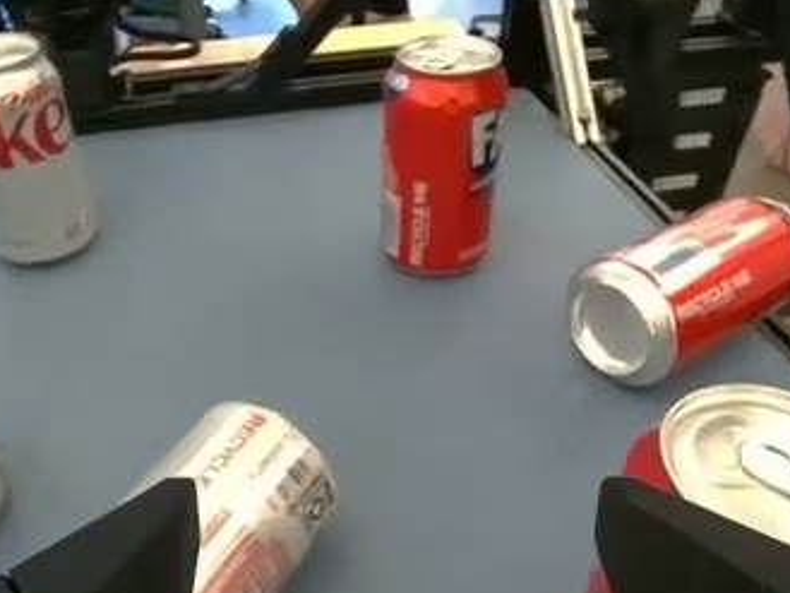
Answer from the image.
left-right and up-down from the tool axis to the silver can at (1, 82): left 18.2 centimeters, up 6.3 centimeters
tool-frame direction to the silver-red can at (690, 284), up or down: down
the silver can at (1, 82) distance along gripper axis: 33.7 centimeters
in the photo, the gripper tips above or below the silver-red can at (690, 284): below
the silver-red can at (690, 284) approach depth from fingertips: 24.7 centimeters
